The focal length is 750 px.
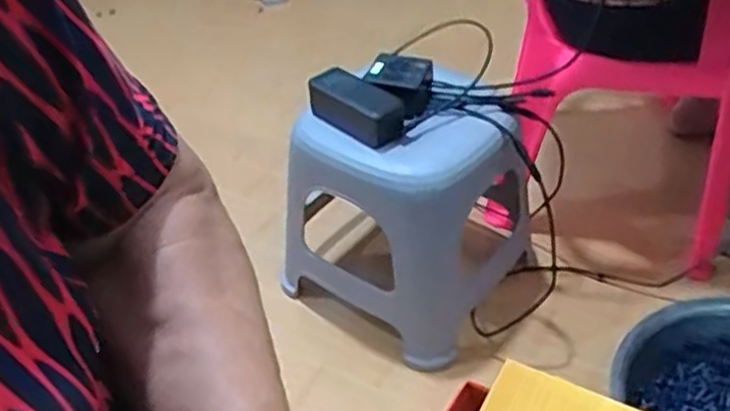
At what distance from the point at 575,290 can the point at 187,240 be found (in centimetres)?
92.1

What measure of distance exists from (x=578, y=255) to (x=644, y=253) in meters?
0.100

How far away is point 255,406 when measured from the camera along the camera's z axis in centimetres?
30.0

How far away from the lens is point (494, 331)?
106.7 centimetres

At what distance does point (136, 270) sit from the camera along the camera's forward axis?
0.333m

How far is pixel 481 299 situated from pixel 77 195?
2.848ft

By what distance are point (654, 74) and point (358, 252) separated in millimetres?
526

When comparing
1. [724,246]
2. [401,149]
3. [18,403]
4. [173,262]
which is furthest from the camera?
[724,246]

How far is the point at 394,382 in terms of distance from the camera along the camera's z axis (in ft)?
3.480

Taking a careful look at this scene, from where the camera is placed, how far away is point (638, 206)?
4.108ft

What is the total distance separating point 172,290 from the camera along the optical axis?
0.325m

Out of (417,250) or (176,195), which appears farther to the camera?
(417,250)

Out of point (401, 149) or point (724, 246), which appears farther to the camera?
point (724, 246)

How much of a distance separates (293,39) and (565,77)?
1065 mm

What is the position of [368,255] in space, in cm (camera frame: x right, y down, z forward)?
(0.6, 8.1, 122.6)

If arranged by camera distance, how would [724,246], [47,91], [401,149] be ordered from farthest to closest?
[724,246] > [401,149] > [47,91]

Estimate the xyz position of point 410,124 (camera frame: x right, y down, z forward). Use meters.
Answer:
(0.059, -0.105, 0.972)

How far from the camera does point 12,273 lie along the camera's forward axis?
245 mm

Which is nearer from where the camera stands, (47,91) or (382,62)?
(47,91)

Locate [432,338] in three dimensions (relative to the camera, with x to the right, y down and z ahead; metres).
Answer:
(0.093, 0.184, 1.034)

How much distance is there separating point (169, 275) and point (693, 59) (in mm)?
885

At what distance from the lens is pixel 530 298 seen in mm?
1179

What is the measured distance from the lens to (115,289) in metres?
0.335
